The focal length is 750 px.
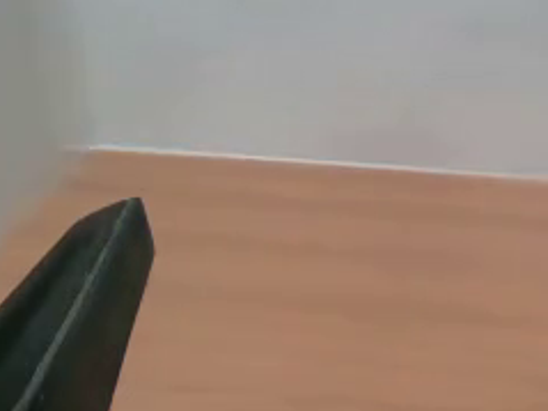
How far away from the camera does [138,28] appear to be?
1.060 metres

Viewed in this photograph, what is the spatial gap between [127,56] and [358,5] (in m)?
0.336

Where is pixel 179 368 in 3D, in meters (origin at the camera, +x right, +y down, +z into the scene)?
(-0.084, 0.149, 0.683)

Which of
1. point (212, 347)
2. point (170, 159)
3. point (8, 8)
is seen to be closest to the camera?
point (212, 347)

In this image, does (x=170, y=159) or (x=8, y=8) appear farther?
(x=170, y=159)

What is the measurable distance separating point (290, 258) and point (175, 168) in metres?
0.303

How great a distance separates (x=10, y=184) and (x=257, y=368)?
439mm

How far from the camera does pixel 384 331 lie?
2.360ft

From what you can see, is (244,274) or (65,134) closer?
(244,274)

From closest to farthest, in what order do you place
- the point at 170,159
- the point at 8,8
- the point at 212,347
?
1. the point at 212,347
2. the point at 8,8
3. the point at 170,159

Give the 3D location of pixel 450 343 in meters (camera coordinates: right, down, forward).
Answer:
(0.170, 0.133, 0.695)

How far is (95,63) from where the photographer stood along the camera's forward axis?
109.8cm

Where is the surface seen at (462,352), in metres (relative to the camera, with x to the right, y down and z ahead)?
(0.178, 0.140, 0.684)

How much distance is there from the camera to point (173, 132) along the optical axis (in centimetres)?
112.1

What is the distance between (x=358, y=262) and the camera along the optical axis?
83.9 cm

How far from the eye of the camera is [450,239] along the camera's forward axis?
88.4cm

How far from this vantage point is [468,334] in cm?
70.9

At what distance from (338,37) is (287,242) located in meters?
0.292

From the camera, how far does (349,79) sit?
1014mm

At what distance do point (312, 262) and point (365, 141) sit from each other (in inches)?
10.82

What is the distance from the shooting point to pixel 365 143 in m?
1.054

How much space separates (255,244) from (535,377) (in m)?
0.369

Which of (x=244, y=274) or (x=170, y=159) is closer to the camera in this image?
(x=244, y=274)
